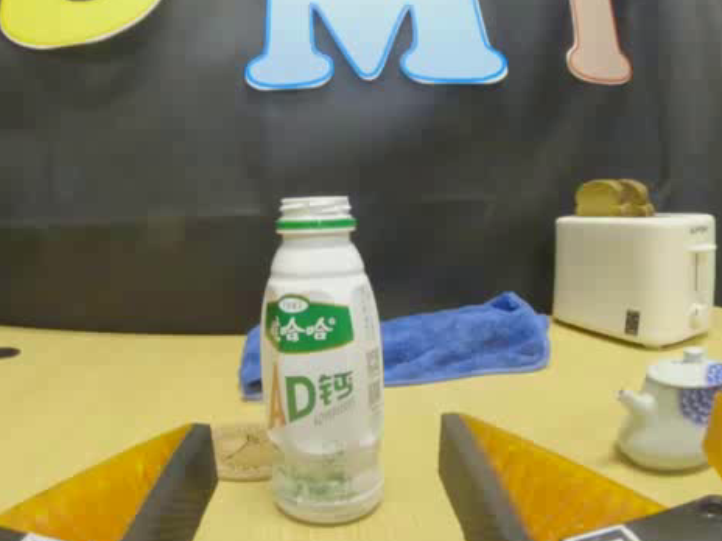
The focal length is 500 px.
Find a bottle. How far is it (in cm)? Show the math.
Location: (319, 310)
Opposite edges: (262, 362), (380, 357)
Size in the image = √((380 - 262)² + (362 - 357)²) = 118 px
Real size ≈ 6.0 cm
Depth = focal length · real size / size in the image = 500 · 6.0 / 118 = 25.4 cm
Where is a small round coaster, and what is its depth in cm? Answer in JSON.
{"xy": [243, 450], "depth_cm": 34.2}
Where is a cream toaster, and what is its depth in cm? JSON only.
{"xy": [638, 263], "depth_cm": 48.8}
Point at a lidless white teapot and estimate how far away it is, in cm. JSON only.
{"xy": [658, 439], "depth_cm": 22.9}
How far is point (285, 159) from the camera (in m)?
0.67
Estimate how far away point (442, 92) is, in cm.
67.7
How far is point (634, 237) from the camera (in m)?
0.50
